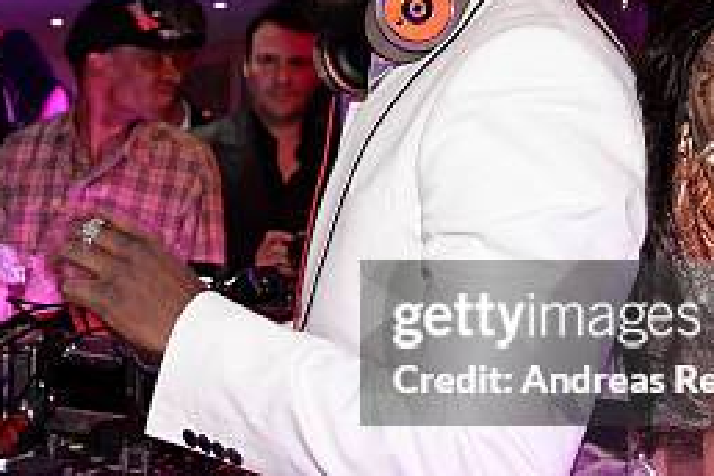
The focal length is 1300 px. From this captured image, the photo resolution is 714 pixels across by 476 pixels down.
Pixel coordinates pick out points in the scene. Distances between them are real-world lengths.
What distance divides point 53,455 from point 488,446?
0.84 metres

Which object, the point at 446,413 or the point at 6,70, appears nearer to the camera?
the point at 446,413

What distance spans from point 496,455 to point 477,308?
128 mm

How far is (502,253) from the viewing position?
1.12 m

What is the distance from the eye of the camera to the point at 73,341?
6.27ft

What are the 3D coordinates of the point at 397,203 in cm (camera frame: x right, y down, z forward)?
(4, -3, 130)

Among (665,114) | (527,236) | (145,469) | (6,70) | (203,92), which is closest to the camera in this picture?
(527,236)

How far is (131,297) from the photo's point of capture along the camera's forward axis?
1278mm

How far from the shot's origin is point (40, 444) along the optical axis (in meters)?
1.85

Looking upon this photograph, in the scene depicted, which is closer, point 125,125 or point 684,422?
point 684,422

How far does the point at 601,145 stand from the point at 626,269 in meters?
0.13

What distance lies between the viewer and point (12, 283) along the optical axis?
8.22 ft

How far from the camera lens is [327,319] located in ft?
4.48

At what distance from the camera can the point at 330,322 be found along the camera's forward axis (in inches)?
53.5

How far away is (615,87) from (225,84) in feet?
62.2

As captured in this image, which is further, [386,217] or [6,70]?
[6,70]

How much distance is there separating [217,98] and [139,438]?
18.7m

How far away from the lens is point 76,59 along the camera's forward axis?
157 inches

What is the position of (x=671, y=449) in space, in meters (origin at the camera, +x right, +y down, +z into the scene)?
(0.32, 0.22, 1.40)

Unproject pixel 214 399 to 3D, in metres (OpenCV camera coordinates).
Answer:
(-0.14, 0.16, 1.26)

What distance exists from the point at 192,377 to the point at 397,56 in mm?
407

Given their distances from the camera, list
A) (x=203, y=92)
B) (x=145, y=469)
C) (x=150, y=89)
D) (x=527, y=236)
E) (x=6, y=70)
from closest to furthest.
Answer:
(x=527, y=236), (x=145, y=469), (x=150, y=89), (x=6, y=70), (x=203, y=92)

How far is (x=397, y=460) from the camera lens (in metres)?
1.15
